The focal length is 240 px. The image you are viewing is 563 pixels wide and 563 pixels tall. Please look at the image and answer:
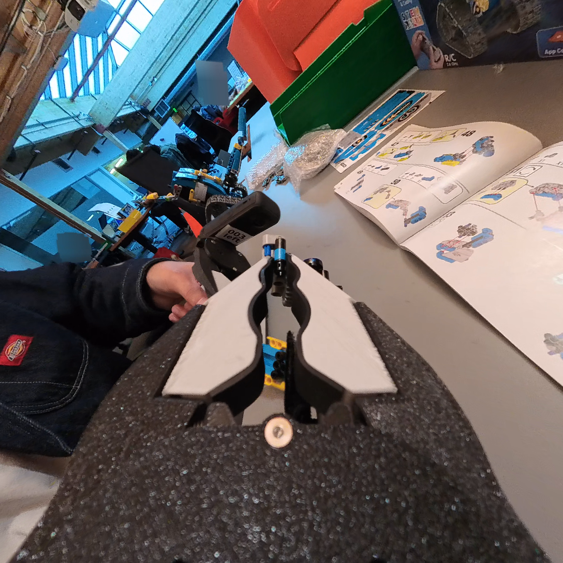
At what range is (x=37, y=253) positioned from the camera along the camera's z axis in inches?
187.54

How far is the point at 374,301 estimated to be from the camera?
0.209 meters

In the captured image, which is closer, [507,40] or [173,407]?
[173,407]

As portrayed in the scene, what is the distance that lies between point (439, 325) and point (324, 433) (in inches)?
6.02

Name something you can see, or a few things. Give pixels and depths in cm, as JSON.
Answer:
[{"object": "open instruction booklet", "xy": [456, 198], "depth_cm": 20.7}, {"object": "sticker sheet", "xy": [387, 122], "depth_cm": 38.3}, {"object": "denim sleeve", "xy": [76, 292], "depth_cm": 37.6}, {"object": "toy box", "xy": [487, 27], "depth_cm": 26.9}]

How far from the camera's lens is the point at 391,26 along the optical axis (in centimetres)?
39.5

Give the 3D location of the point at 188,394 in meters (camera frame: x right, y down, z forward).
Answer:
(-0.025, 0.030, 0.063)

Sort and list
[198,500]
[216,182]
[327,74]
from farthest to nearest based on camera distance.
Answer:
1. [216,182]
2. [327,74]
3. [198,500]

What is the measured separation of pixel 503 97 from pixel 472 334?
0.277m

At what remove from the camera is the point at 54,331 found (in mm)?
329

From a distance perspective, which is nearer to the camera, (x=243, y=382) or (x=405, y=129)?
(x=243, y=382)

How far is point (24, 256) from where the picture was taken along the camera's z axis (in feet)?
15.269

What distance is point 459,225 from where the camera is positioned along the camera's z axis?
184 millimetres

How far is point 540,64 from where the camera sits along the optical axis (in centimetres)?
24.6

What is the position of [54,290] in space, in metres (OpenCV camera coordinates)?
(-0.343, 0.014, 0.358)

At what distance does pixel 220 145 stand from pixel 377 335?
3.478 m

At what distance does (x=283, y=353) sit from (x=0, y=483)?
31.3cm

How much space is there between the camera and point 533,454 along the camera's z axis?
11.0cm
